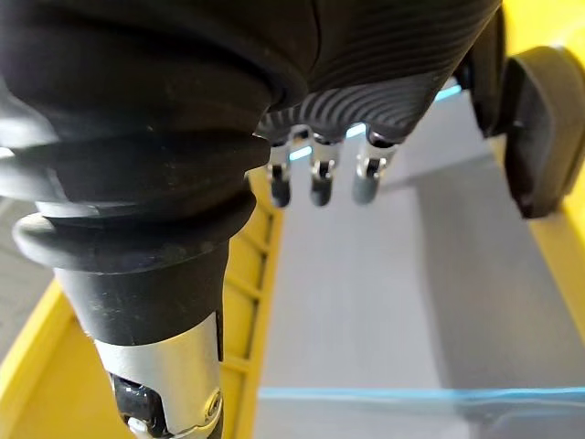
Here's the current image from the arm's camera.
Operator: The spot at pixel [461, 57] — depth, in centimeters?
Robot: Looks like 7.5 centimeters.
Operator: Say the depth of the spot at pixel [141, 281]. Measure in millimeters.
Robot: It's 57 millimeters away.
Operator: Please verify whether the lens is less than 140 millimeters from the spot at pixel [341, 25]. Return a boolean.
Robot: true
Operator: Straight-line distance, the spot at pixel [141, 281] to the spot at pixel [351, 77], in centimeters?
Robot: About 7.7 centimeters apart.
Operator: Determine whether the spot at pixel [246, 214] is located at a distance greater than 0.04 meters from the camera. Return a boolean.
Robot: true
